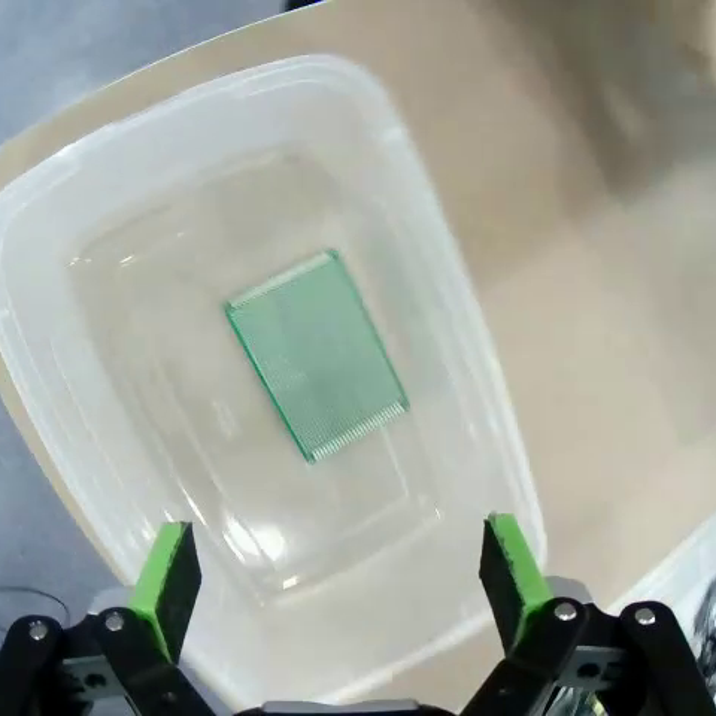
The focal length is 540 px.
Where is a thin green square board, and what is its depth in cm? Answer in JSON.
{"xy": [303, 327], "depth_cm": 33.7}
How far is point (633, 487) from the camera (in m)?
0.439
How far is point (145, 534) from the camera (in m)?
0.331
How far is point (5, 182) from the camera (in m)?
0.282
